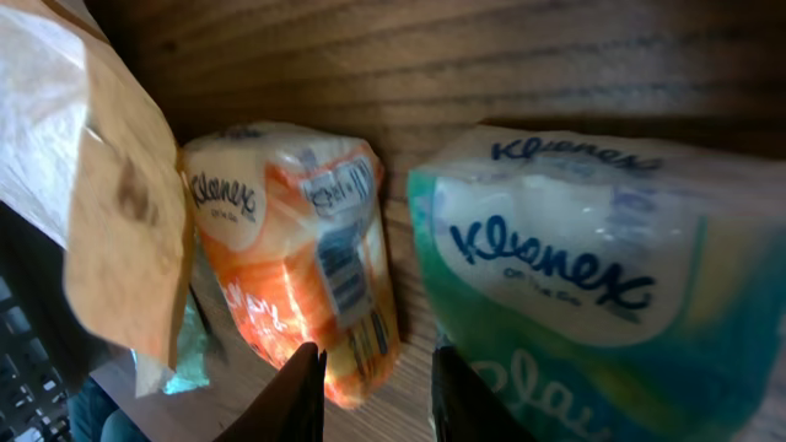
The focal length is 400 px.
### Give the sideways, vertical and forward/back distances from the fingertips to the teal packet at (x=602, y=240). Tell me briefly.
3.2 cm to the right, 4.4 cm up and 2.0 cm back in the gripper frame.

